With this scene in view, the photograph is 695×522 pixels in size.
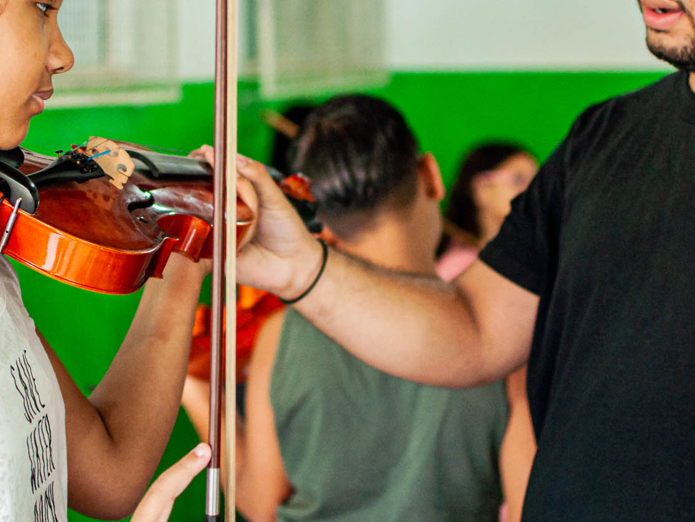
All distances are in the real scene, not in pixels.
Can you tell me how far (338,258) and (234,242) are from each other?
24.8 inches

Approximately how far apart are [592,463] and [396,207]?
71 centimetres

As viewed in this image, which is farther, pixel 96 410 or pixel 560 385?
pixel 560 385

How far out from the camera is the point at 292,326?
1841 millimetres

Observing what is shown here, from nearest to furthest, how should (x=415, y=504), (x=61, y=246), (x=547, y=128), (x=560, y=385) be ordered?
1. (x=61, y=246)
2. (x=560, y=385)
3. (x=415, y=504)
4. (x=547, y=128)

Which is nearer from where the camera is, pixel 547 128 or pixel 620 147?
pixel 620 147

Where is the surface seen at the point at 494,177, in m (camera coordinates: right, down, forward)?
(0.50, -0.28, 3.44)

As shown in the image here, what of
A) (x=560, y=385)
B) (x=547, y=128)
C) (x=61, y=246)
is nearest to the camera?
(x=61, y=246)

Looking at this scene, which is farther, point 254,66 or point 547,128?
point 547,128

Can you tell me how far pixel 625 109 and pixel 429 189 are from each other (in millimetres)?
549

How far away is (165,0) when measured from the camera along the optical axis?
2.59 m

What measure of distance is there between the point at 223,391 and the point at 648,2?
0.86 meters

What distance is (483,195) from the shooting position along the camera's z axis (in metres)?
3.45

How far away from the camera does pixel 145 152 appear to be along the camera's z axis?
4.67 ft

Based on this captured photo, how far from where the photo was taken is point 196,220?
127 centimetres

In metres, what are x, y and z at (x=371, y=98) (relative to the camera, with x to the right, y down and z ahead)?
(0.05, -0.33, 2.05)

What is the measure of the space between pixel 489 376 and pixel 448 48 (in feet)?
11.8

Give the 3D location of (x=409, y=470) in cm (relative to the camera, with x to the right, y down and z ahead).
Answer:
(10, 35, 173)

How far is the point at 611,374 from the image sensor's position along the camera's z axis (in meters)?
1.36

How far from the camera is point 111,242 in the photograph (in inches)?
43.5

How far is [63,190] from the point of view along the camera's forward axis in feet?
3.92

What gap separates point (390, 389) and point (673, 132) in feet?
2.10

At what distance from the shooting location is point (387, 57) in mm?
5093
